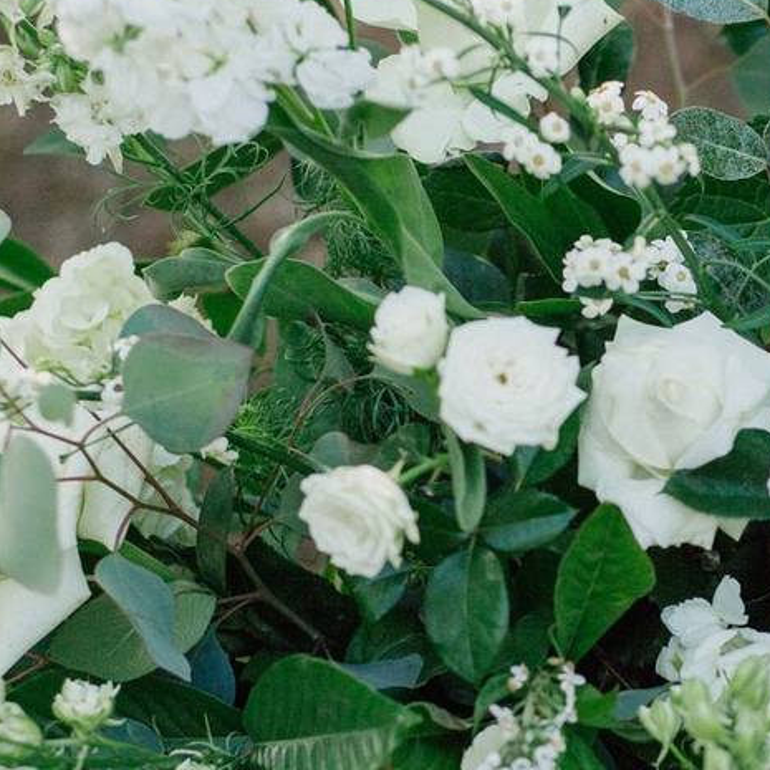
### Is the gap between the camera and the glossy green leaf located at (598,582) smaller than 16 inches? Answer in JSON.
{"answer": false}

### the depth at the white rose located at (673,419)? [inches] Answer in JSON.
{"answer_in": 36.1}

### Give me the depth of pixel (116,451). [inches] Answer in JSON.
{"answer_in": 39.0}

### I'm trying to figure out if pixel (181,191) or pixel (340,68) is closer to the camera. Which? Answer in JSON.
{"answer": "pixel (340,68)"}

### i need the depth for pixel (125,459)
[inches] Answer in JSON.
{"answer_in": 39.1}

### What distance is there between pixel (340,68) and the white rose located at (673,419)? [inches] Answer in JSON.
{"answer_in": 7.5}

